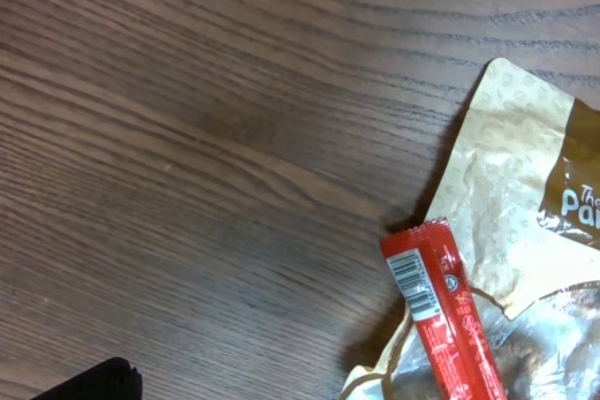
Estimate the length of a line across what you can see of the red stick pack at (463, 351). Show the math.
True size ≈ 2.7 cm
Edge pixels: (431, 363), (486, 343)
Size in pixels = sqrt((486 - 431)^2 + (363 - 343)^2) = 59 px
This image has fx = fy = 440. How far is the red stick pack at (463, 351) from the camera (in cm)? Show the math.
Distance = focal length * true size / size in pixels = 440 * 2.7 / 59 = 20.1 cm
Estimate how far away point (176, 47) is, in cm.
19.4
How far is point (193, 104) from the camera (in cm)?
20.1
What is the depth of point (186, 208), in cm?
21.5
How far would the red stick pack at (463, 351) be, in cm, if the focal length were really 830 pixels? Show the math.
Distance = focal length * true size / size in pixels = 830 * 2.7 / 59 = 38.0 cm
